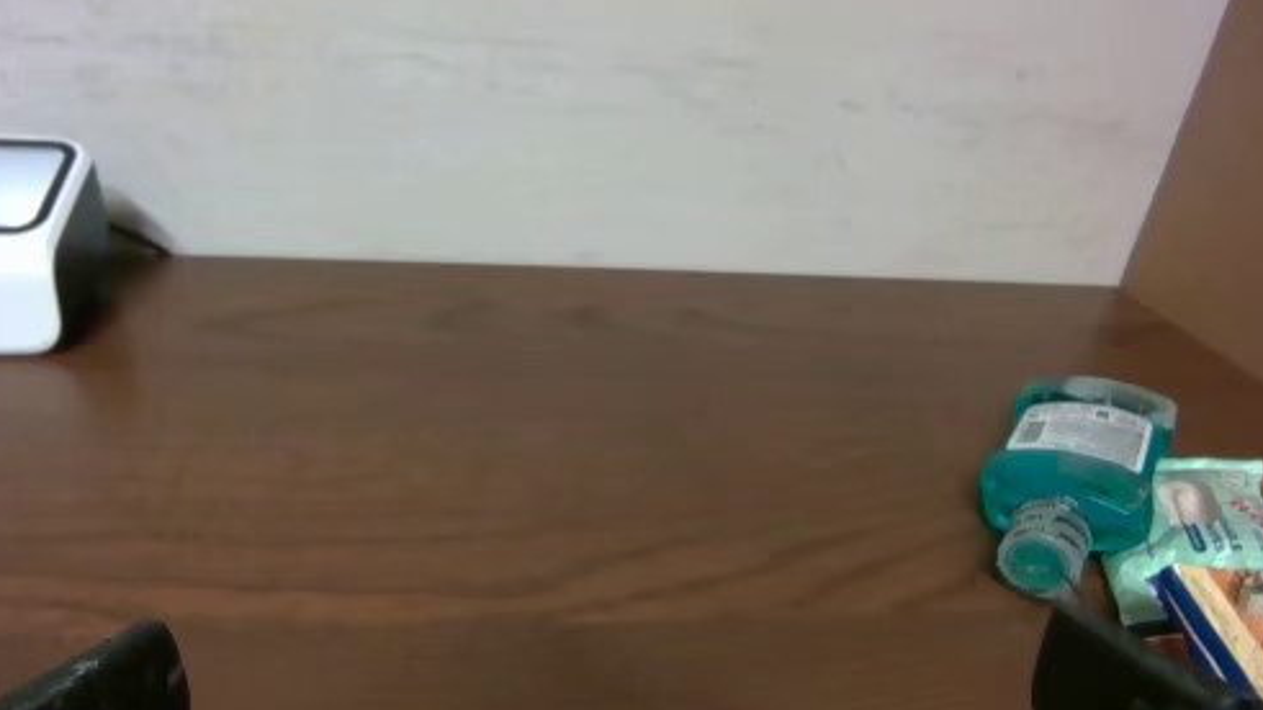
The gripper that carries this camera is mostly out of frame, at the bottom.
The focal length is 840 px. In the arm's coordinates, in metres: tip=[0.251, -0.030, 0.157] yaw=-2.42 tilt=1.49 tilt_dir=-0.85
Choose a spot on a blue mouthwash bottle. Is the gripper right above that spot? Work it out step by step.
Blue mouthwash bottle: at (1071, 472)
Where the gripper would land: below the image
Offset right in the image ≈ 0.225 m
Offset up in the image ≈ 0.252 m
Image right, in the arm's axes = (cos(yaw), sin(yaw)) = (cos(-2.42), sin(-2.42)) = (-0.751, -0.661)
Image up, in the arm's axes = (-sin(yaw), cos(yaw)) = (0.661, -0.751)
Move = offset right * image right + offset up * image up = 0.225 * (-0.751, -0.661) + 0.252 * (0.661, -0.751) = (-0.002, -0.338) m
Target = tip + move = (0.251, -0.030) + (-0.002, -0.338) = (0.249, -0.368) m
Length of the move = sqrt((-0.002)^2 + (-0.338)^2) = 0.338 m
Lined up (within 0.02 m)? 0.338 >= 0.02, so no
